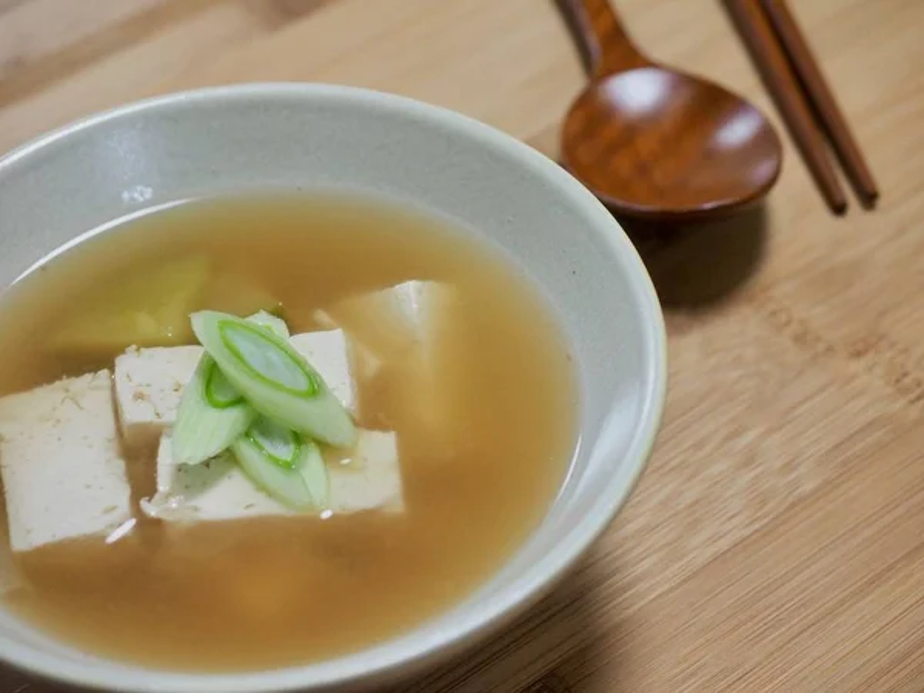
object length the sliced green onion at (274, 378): 38 mm
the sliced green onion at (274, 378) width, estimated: 13 mm
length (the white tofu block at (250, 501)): 48 mm
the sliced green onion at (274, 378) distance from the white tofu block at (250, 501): 23 mm
